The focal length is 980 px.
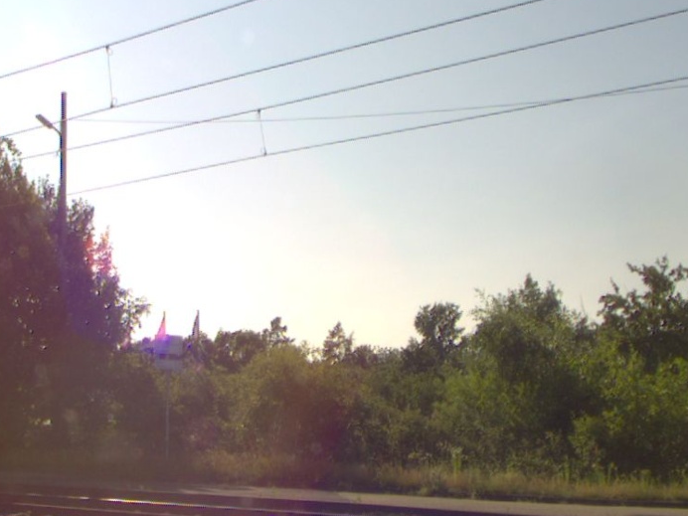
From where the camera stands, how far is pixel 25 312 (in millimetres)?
28682

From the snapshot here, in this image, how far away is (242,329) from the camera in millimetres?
50165

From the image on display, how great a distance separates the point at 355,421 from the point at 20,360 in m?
13.7

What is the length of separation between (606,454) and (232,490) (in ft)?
26.4

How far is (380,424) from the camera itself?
24.1 m

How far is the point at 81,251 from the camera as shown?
3011 cm

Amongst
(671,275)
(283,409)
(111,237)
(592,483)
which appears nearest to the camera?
(592,483)

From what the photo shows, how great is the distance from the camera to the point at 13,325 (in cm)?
3039

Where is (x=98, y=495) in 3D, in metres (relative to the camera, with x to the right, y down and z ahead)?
(-4.88, 4.52, 18.68)

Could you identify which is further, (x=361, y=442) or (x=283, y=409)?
(x=283, y=409)

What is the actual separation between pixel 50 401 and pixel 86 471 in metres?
3.95

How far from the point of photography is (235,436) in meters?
25.4

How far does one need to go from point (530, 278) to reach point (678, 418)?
194ft

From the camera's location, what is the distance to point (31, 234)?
93.8ft

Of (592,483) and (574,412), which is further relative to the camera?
(574,412)

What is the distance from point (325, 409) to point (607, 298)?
59.9ft

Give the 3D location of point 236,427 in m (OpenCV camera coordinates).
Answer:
(-2.91, 4.32, 25.70)

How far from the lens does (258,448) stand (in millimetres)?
24605

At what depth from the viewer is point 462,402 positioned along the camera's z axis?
25912 mm

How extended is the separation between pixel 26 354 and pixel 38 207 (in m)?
4.61

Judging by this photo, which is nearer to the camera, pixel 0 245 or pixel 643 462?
pixel 643 462

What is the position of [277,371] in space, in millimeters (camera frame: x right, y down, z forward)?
(-1823, 2927, 26215)

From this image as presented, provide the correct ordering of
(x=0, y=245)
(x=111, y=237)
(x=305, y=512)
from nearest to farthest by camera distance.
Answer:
(x=305, y=512) → (x=0, y=245) → (x=111, y=237)
